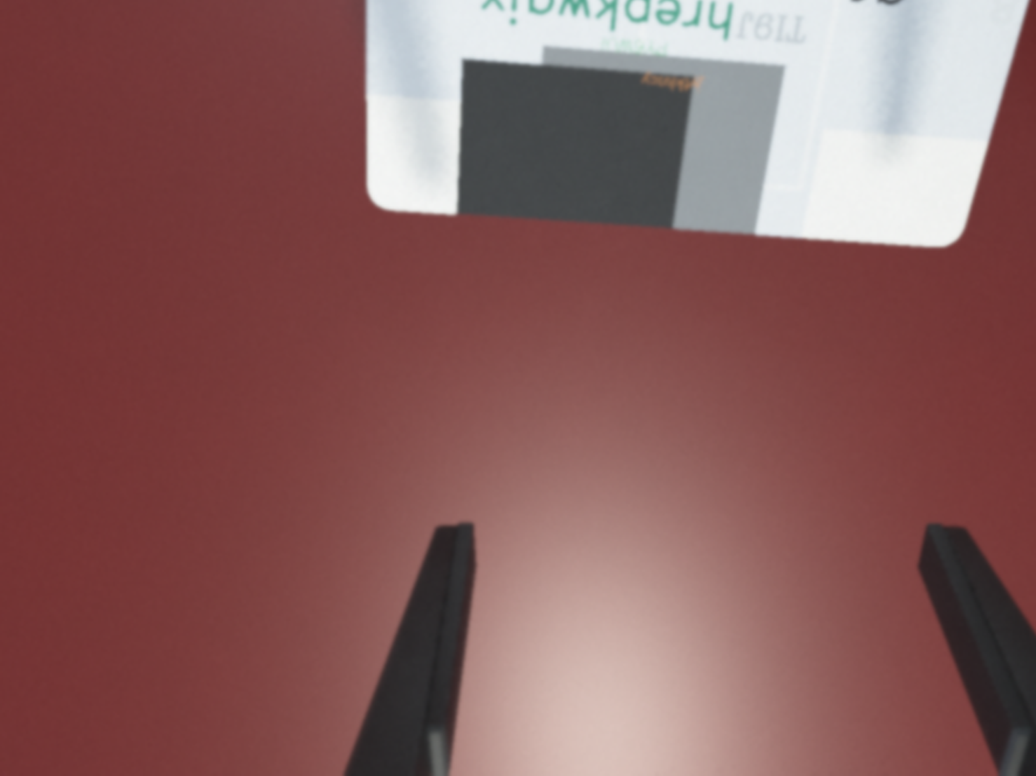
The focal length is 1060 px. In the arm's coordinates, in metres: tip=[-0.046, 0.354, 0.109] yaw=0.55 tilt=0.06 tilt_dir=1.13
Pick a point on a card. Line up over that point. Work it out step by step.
Card: at (693, 81)
Where the gripper would land: (666, 401)
Offset right in the picture ~ 0.001 m
Offset up in the picture ~ 0.051 m
Picture right, in the arm's axes = (cos(yaw), sin(yaw)) = (cos(0.55), sin(0.55)) = (0.853, 0.523)
Picture up, in the arm's axes = (-sin(yaw), cos(yaw)) = (-0.523, 0.853)
Move = offset right * picture right + offset up * picture up = 0.001 * (0.853, 0.523) + 0.051 * (-0.523, 0.853) = (-0.026, 0.044) m
New position = tip + move = (-0.046, 0.354) + (-0.026, 0.044) = (-0.072, 0.398) m
Length of the move = sqrt((-0.026)**2 + 0.044**2) = 0.051 m
Lined up before moving (within 0.02 m)? 0.051 >= 0.02, so no
